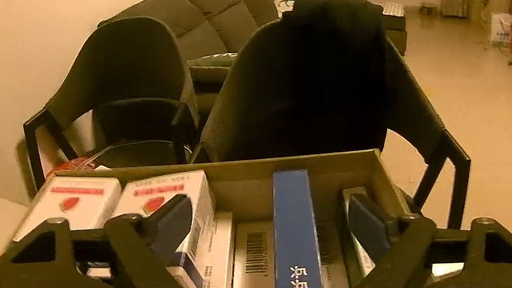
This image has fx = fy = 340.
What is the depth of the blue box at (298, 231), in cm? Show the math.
Physical size ≈ 2.2 cm
Endpoints: (274, 233), (315, 230)
Apparent size = √((315 - 274)² + (233 - 230)²) = 41 px
Distance from the camera = focal length · physical size / apparent size = 340 · 2.2 / 41 = 18.2 cm
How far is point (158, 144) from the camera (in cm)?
102.3
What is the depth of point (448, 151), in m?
0.591
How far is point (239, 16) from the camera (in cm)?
189.3
